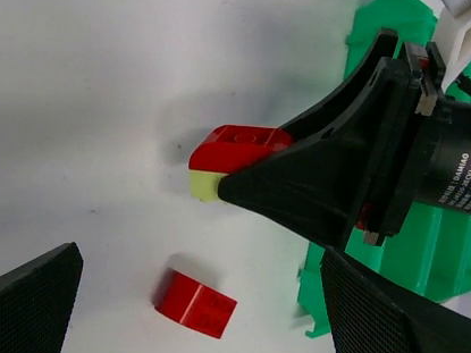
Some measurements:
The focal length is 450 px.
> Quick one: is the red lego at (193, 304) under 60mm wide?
yep
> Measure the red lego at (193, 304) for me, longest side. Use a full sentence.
The real-world length of the red lego at (193, 304) comes to approximately 52mm.
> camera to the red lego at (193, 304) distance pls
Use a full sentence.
The camera is separated from the red lego at (193, 304) by 313mm.
